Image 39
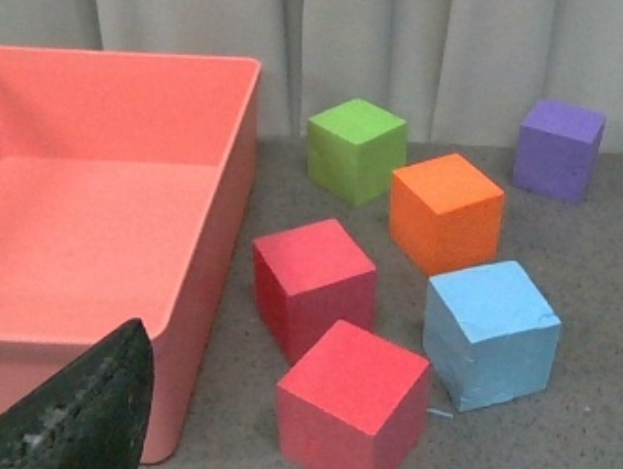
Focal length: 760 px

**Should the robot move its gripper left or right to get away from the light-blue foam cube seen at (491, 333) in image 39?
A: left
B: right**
A

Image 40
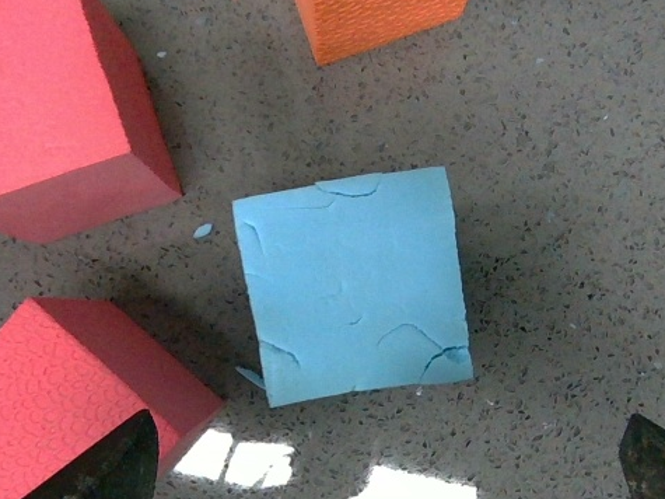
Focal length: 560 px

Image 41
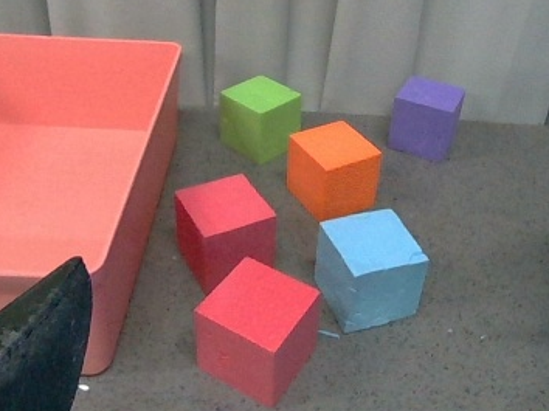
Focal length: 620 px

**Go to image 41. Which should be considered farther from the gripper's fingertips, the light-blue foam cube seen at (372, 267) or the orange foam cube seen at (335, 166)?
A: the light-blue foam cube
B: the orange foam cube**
B

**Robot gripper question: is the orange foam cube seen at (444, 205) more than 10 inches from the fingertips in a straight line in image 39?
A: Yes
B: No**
A

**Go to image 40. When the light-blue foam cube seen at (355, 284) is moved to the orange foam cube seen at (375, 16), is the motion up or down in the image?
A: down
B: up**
B

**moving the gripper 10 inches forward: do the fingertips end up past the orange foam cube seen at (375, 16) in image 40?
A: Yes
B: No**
A

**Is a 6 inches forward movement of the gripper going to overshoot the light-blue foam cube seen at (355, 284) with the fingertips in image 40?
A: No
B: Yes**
B

